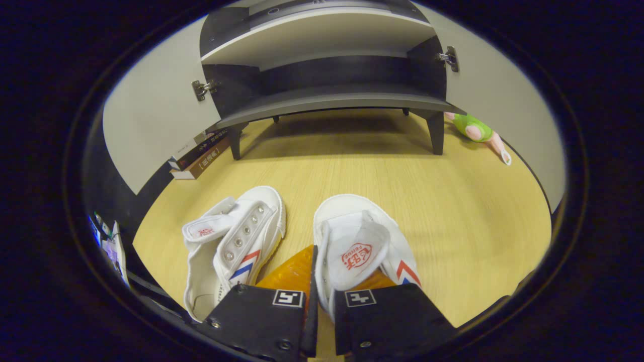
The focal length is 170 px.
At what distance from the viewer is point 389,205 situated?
0.211 meters

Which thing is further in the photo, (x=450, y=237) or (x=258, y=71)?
(x=258, y=71)

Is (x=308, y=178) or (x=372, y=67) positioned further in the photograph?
(x=372, y=67)

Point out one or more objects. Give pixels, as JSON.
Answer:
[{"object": "wooden table", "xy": [478, 226]}, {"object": "shoe", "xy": [359, 246]}]

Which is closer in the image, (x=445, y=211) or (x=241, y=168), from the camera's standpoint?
(x=445, y=211)

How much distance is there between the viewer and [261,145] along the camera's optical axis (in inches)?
15.76

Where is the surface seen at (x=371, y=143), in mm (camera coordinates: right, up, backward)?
(105, 103, -331)

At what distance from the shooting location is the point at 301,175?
0.934 feet

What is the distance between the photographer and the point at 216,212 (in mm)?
144

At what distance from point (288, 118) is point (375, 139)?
34.6cm

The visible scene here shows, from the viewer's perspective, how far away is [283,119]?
53.1 centimetres

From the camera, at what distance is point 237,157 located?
1.180 feet

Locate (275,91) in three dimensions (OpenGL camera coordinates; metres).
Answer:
(-0.158, 0.353, -0.433)

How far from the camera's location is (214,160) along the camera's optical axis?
401 mm

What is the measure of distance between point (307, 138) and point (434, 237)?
1.165 ft

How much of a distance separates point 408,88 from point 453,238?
353 millimetres

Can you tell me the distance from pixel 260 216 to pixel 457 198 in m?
0.285

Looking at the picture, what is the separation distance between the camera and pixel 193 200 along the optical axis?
27.7 cm
